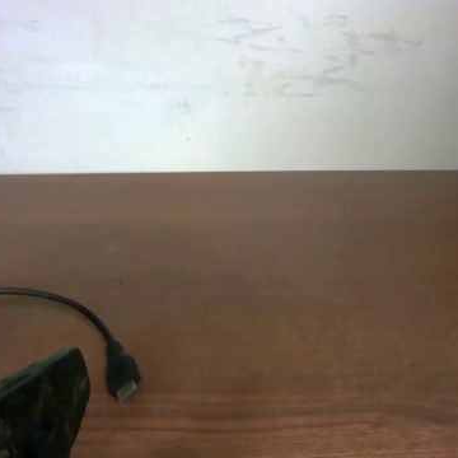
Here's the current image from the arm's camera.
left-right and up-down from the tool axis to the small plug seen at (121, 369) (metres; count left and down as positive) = (0.119, 0.141)
